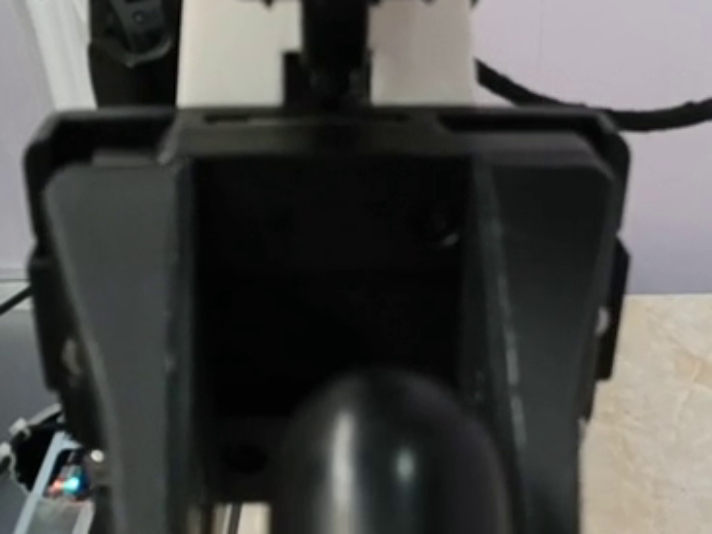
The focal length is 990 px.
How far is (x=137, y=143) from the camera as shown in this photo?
0.533 feet

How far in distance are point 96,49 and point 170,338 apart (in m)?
0.187

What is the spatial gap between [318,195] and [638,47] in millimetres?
607

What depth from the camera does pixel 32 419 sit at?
647 millimetres

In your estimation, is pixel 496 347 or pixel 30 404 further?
pixel 30 404

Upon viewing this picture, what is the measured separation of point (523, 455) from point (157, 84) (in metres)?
0.192

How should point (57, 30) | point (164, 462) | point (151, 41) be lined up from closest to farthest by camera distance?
point (164, 462) < point (151, 41) < point (57, 30)

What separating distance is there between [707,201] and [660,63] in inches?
5.04

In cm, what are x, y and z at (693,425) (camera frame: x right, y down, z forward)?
(21.9, 10.3, 62.0)

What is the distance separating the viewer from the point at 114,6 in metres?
0.281

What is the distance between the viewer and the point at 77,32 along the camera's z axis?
0.470 metres

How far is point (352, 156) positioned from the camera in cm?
14.4

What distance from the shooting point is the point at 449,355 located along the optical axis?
164mm

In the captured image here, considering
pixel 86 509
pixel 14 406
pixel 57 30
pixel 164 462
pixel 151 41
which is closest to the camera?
pixel 164 462

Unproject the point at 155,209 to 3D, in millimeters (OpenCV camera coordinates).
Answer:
(-27, -8, 132)

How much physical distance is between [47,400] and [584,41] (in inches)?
17.97

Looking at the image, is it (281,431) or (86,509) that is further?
(86,509)

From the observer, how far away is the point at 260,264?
0.497ft

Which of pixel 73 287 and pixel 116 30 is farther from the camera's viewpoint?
pixel 116 30

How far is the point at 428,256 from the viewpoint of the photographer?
0.502ft

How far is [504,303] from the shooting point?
0.403 feet

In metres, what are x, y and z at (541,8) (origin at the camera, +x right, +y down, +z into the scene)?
(0.130, -0.182, 0.684)

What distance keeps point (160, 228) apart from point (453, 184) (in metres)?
0.044
